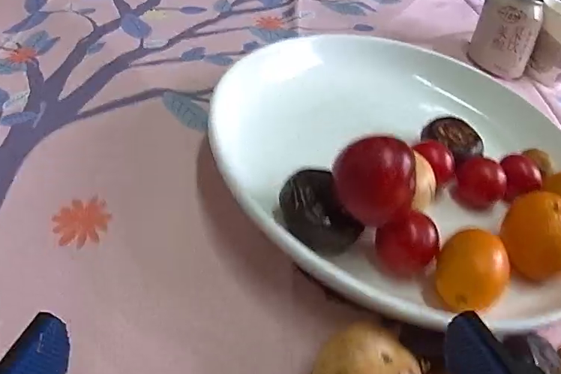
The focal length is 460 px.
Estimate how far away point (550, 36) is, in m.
0.382
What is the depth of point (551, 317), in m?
0.163
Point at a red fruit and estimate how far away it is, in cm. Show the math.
Location: (373, 170)
Edge pixels: (374, 136), (374, 226)
Apparent size = 226 − 136 = 90 px
Actual size ≈ 3.7 cm
Depth = focal length × actual size ÷ apparent size = 460 × 3.7 ÷ 90 = 18.9 cm
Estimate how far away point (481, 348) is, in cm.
8.8
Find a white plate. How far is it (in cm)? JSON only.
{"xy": [290, 106], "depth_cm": 29.5}
